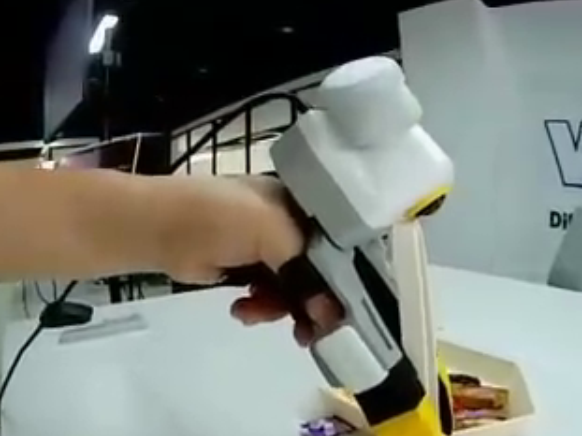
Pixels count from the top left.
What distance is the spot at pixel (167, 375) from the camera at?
Approximately 40.0 cm
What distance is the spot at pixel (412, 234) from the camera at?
Approximately 18.5 cm
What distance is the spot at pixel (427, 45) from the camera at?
Approximately 275.0 cm
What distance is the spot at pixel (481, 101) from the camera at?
Approximately 250.4 cm
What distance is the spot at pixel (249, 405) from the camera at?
Approximately 34.0 cm
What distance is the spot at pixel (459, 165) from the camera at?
Approximately 261.5 cm
